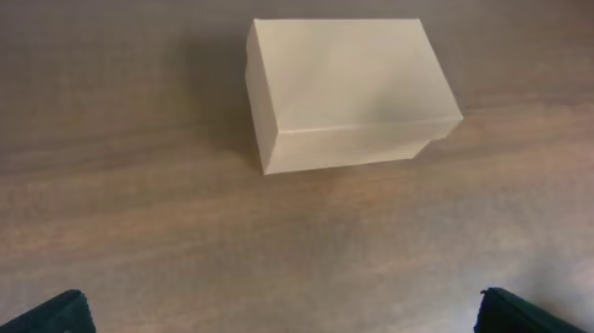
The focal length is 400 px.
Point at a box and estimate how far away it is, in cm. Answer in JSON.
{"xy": [350, 94], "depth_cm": 38.8}
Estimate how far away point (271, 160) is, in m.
0.408
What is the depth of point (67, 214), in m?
0.388
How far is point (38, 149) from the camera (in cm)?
40.8
